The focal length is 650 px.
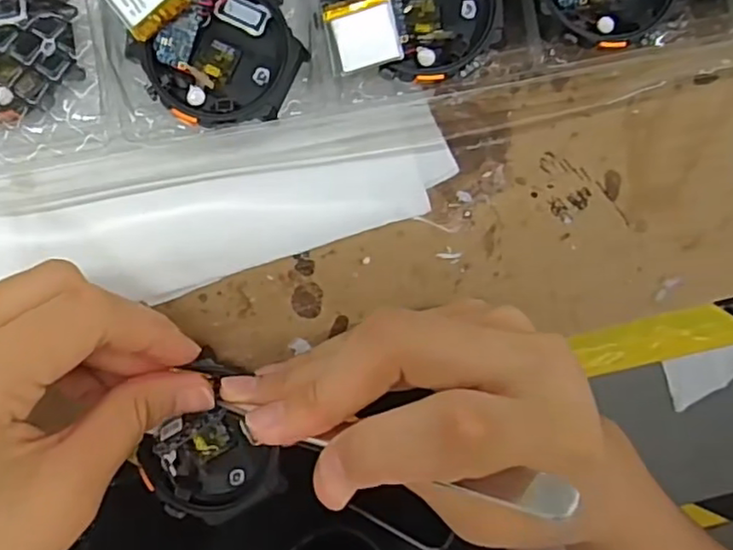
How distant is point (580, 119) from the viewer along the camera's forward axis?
0.260 meters

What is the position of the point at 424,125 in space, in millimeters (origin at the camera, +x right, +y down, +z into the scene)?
(22, -57, 245)

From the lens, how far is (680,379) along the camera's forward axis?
1.110 metres

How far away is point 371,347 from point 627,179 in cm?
14.4

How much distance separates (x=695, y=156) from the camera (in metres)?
0.266

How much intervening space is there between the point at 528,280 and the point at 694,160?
0.082 meters

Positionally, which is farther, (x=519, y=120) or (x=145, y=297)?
(x=519, y=120)

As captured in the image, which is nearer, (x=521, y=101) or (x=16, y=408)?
(x=16, y=408)

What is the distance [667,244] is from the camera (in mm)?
262

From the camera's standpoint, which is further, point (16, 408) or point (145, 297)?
point (145, 297)

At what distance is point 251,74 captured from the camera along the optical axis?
0.687 feet

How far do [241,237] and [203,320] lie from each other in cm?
3.3

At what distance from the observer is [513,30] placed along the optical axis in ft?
0.716

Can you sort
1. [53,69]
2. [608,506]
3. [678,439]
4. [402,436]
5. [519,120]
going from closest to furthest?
[402,436]
[53,69]
[608,506]
[519,120]
[678,439]

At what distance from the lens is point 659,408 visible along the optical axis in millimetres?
1124

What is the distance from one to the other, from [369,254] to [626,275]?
0.327 ft

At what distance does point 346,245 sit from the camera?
0.794ft

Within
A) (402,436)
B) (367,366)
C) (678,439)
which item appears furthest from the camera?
(678,439)

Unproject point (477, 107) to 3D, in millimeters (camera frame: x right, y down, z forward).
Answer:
(42, -65, 252)

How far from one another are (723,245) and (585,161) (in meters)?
0.063

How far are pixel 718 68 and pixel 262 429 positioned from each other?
225mm

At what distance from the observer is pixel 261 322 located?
0.774 feet

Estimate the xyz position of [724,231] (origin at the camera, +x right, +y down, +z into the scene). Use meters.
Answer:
(0.138, -0.018, 0.269)
